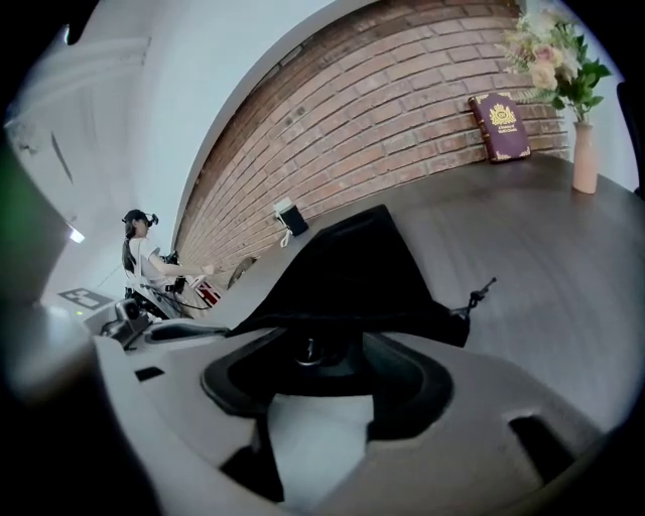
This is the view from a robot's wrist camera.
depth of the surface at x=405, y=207 approx. 355 millimetres
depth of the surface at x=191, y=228 approx. 1516 millimetres
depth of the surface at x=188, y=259 approx. 2424 millimetres
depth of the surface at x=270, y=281 approx. 395 millimetres
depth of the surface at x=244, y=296 approx. 404 millimetres
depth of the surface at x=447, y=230 approx. 209 millimetres
